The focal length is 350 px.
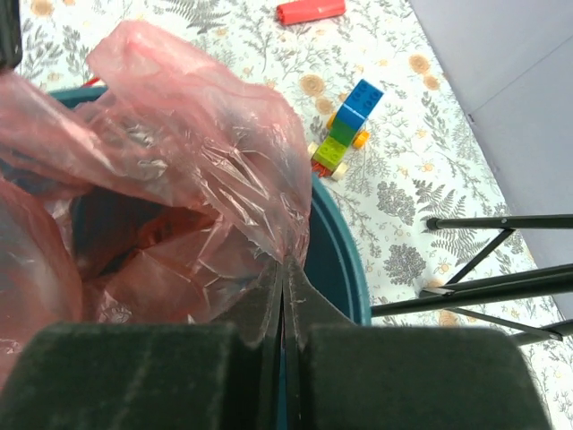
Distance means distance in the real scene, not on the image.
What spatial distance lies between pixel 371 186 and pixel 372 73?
20.2 cm

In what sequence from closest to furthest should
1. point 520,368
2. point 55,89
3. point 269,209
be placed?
point 520,368
point 269,209
point 55,89

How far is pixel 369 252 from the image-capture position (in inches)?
19.01

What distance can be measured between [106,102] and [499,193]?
0.574 meters

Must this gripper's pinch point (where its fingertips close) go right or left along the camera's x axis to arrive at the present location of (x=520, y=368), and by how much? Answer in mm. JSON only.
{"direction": "right", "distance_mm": 23}

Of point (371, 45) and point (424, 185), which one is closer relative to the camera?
point (424, 185)

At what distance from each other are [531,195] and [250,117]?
53.2 cm

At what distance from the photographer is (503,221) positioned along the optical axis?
0.352m

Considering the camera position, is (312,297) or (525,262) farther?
(525,262)

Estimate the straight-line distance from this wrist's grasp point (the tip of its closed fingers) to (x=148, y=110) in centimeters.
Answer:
8.7

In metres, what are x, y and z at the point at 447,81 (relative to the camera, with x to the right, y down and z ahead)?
(0.275, -0.235, 0.599)

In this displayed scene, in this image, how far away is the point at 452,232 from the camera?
515 millimetres

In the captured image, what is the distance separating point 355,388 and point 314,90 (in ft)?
1.824

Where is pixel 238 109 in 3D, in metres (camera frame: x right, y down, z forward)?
(-0.021, -0.048, 0.153)

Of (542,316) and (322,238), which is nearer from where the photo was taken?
(322,238)

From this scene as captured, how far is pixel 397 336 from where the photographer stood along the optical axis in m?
0.034

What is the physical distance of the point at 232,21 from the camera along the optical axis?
55.4cm

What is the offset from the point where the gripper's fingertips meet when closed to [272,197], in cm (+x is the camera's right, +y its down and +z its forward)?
(-0.5, -2.8, 0.2)

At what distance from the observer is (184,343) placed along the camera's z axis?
33 mm

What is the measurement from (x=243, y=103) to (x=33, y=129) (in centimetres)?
8.6

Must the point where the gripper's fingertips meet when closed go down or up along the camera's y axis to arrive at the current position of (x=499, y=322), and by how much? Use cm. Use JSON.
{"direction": "down", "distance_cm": 9.1}

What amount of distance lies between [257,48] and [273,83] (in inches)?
2.66

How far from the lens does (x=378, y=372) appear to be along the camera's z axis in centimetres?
3.1

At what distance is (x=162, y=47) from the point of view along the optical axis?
0.155 meters

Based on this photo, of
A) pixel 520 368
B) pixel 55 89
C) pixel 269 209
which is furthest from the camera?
pixel 55 89

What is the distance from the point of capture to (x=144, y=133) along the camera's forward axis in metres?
0.150

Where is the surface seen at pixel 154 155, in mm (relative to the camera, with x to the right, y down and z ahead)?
(-57, -27, 150)
